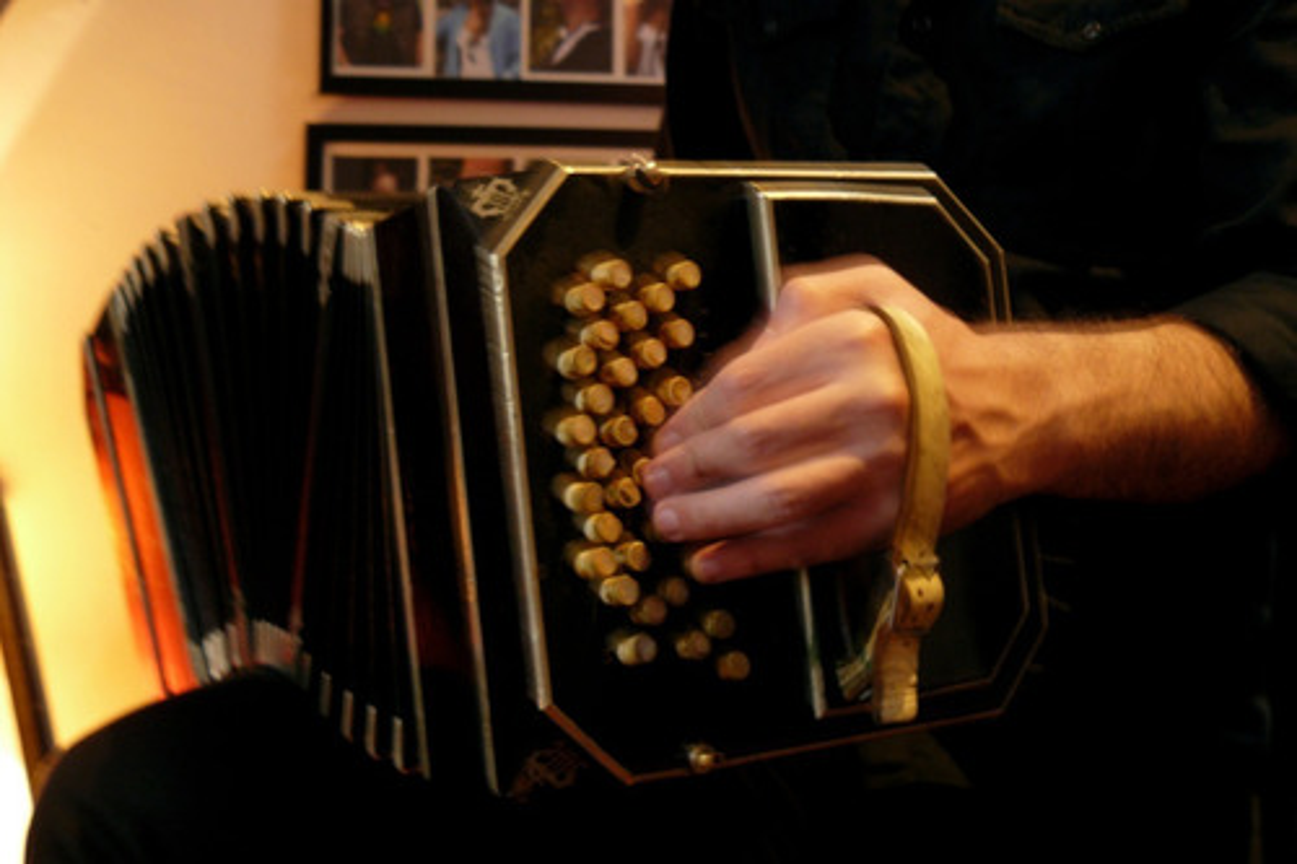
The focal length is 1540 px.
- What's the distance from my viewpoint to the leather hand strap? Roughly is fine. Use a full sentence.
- The camera sees the leather hand strap at a depth of 57 centimeters.
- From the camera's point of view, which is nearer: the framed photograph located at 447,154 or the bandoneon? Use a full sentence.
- Between the framed photograph located at 447,154 and the bandoneon, the one that comes first in depth is the bandoneon.
